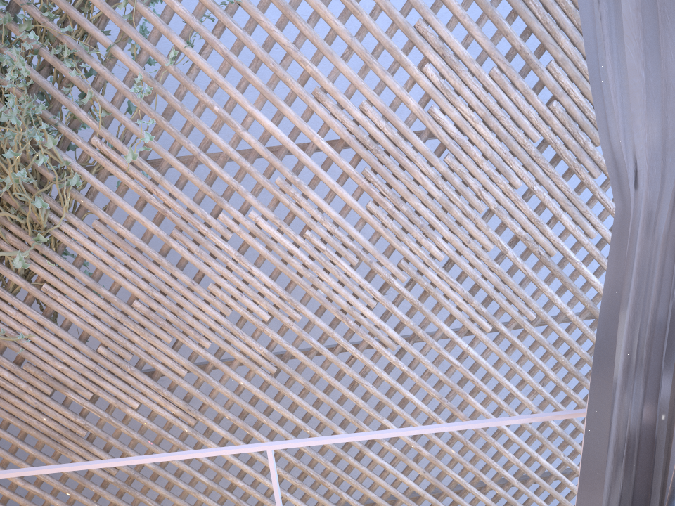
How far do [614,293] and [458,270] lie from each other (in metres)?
3.04

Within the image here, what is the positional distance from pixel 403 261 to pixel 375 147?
421 mm

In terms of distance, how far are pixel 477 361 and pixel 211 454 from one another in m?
1.91

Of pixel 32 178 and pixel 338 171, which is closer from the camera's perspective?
pixel 32 178

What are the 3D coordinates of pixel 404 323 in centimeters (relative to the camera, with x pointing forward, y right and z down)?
(254, 28, 28)

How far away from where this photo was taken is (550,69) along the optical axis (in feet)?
8.46

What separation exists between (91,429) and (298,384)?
1.61 m

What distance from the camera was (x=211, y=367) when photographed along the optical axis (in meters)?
2.50

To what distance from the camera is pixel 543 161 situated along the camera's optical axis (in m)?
2.58

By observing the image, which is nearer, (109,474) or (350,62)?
(109,474)

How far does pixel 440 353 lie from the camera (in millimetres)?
2559

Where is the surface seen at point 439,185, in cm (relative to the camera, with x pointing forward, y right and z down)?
(254, 40, -24)

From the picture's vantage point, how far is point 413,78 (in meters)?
2.53

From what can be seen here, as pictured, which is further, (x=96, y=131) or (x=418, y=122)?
(x=418, y=122)

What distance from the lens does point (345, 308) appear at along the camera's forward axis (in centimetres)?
250

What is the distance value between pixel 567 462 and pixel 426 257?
120cm

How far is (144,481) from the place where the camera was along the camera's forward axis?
2.41 m

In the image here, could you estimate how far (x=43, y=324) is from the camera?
237 cm

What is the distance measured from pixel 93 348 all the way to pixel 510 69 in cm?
277

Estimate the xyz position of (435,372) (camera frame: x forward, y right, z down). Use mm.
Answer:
(2556, 432, 495)

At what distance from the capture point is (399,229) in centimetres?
252
